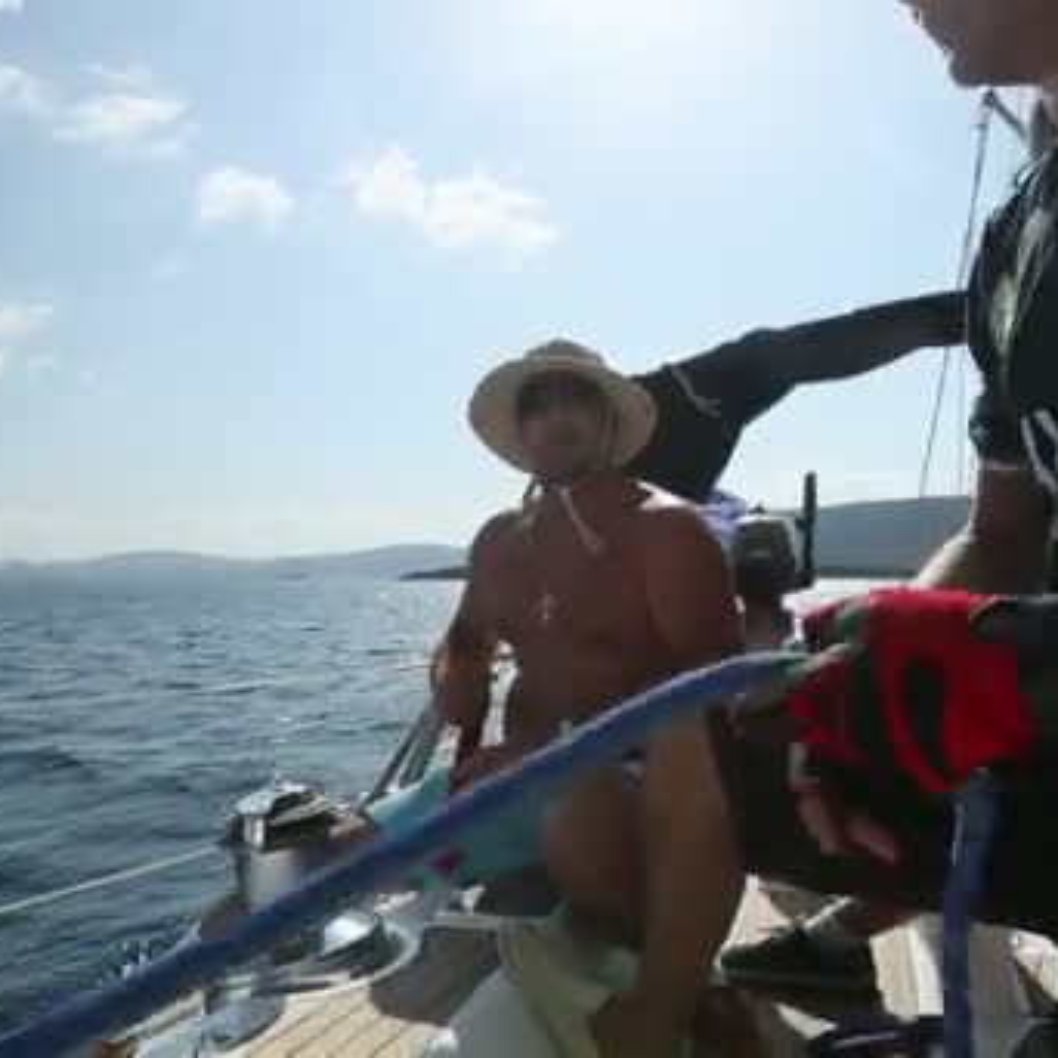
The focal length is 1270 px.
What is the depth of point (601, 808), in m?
1.491
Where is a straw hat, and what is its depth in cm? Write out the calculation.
Pixel: (558, 363)
Opposite edges: (471, 400), (654, 403)
Size in pixels = √((654 − 471)² + (403 − 400)²) = 183 px
Actual size ≈ 30.4 cm
Distance from the camera = focal length × actual size / size in pixels = 1270 × 30.4 / 183 = 211.0 cm
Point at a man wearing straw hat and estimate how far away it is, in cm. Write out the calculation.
Pixel: (567, 595)
Opposite edges: (518, 867), (604, 366)
Size in pixels = √((604 − 518)² + (867 − 366)²) = 508 px
Actual size ≈ 80.8 cm
Distance from the camera = focal length × actual size / size in pixels = 1270 × 80.8 / 508 = 202.0 cm
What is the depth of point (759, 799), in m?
1.241
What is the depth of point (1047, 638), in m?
0.853
